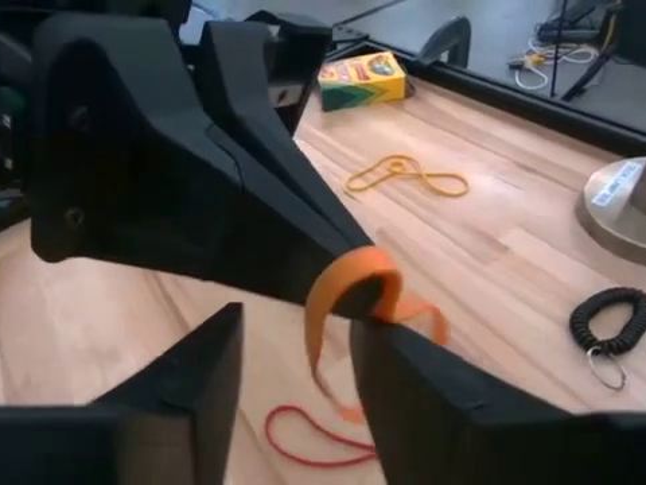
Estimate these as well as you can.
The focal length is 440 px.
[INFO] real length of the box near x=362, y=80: 3.8 in
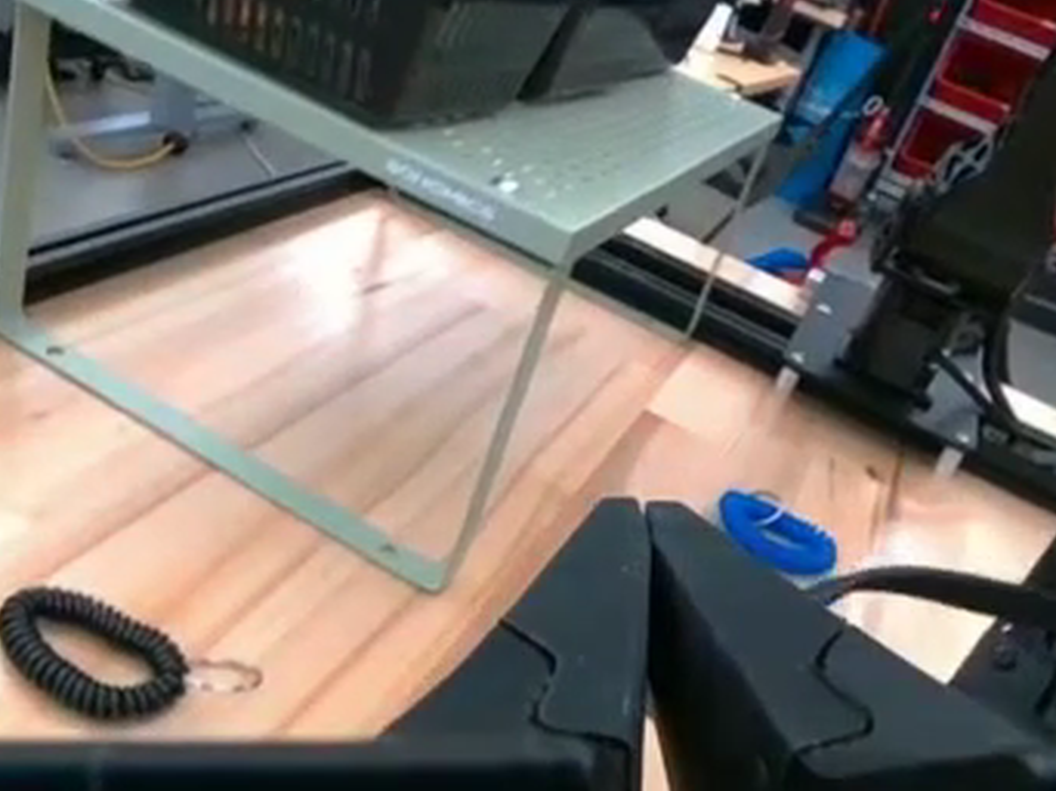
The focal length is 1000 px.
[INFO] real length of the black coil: 2.3 in
